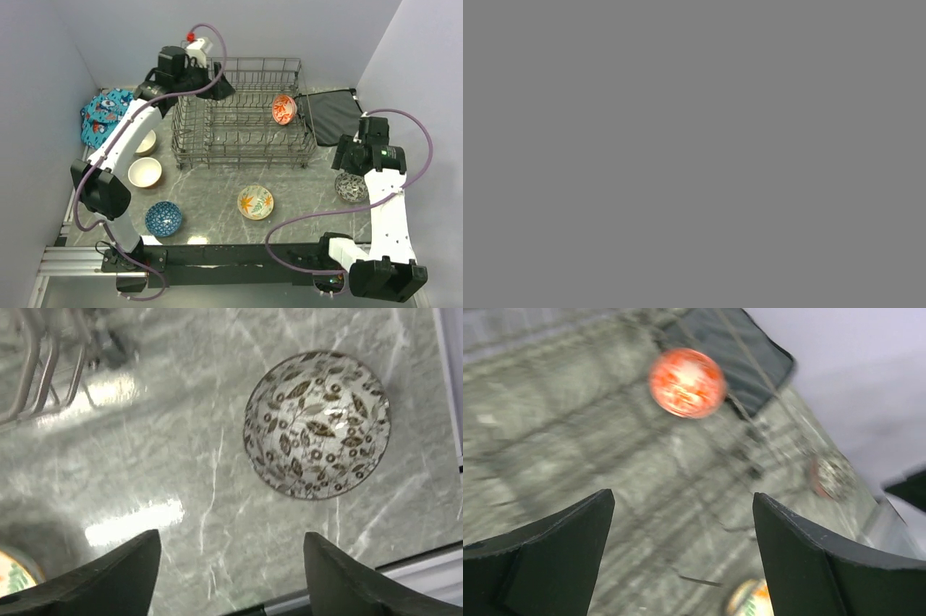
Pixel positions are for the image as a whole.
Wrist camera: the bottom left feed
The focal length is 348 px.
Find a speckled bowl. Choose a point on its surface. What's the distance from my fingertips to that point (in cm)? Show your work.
Where the fingertips would meet: at (230, 539), depth ≈ 14.9 cm
Speckled bowl: at (316, 423), depth ≈ 32.1 cm
Ahead = object depth − fingertip depth = 32.1 − 14.9 = 17.2 cm
Right of the fingertips ≈ 7.4 cm
Down from the fingertips ≈ -8.5 cm
Distance = √(ahead² + right² + down²) = √(17.2² + 7.4² + (-8.5)²) = 20.6 cm
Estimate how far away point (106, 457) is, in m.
0.335
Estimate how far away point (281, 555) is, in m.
0.369
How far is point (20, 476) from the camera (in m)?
0.339
